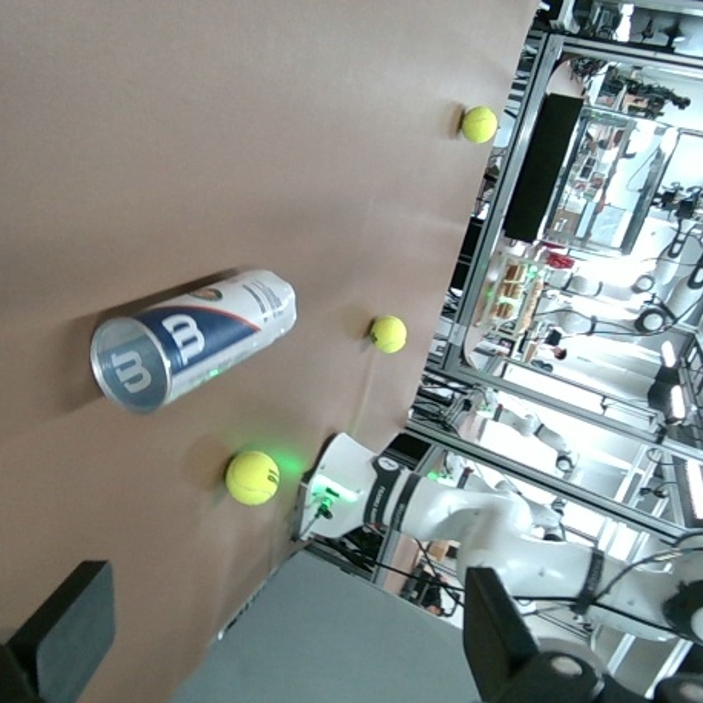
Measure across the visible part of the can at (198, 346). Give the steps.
Physical size ≈ 7.1 cm
Edge pixels: (181, 296), (210, 378)
Size in the image = √((210 - 181)² + (378 - 296)²) = 87 px
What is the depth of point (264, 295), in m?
0.55
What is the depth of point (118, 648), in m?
0.66
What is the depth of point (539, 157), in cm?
205.2
